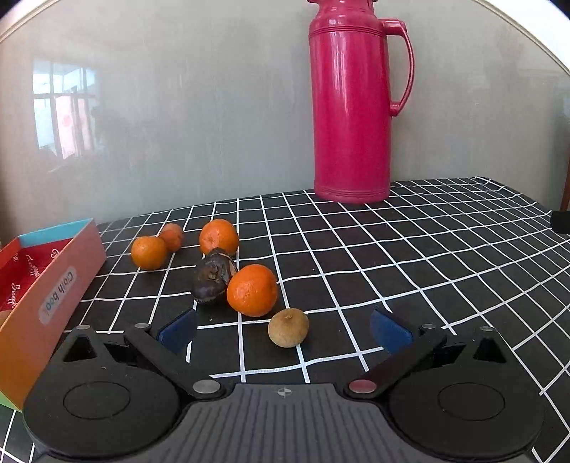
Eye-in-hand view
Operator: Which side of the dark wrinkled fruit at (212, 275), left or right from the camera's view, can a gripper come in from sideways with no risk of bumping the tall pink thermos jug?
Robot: left
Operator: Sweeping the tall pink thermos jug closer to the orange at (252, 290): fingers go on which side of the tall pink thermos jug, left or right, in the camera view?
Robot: right
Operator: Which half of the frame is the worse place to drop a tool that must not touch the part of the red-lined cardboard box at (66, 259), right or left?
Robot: left
